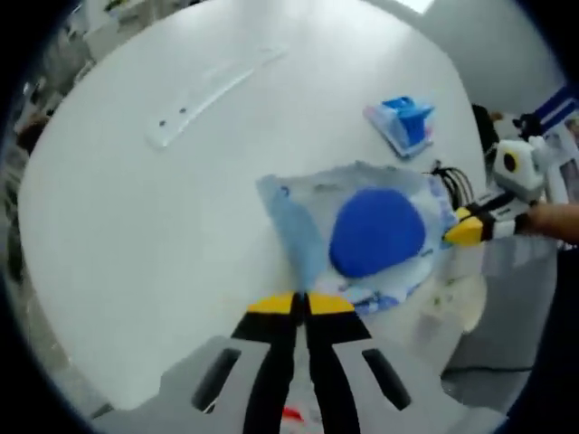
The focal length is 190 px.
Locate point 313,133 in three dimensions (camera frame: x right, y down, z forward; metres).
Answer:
(0.021, -0.102, 0.232)

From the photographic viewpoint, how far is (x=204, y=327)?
15.4 cm

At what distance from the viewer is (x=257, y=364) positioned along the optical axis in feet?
0.164

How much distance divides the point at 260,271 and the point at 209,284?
0.177ft

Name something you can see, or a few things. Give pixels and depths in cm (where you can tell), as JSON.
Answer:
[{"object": "long clear strip", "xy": [213, 90]}, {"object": "table", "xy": [136, 226], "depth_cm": 15.9}, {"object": "blue packet", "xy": [403, 122], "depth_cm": 23.3}, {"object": "clear printed plastic bag", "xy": [298, 226]}]

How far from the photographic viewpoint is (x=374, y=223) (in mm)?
166

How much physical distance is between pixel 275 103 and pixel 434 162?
292mm

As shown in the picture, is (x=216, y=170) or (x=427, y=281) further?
(x=427, y=281)

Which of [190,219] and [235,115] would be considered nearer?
[190,219]

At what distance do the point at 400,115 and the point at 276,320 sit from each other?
293 mm

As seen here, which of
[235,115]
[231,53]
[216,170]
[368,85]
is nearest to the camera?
[216,170]

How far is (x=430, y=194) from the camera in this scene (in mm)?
179

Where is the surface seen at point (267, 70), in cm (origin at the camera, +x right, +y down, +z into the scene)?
(-4.9, -23.1, 24.7)

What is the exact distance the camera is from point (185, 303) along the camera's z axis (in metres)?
0.156

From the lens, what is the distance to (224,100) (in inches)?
8.57

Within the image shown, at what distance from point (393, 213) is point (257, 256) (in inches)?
5.54

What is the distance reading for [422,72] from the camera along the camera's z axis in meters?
0.392

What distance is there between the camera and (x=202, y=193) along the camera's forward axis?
0.186 m
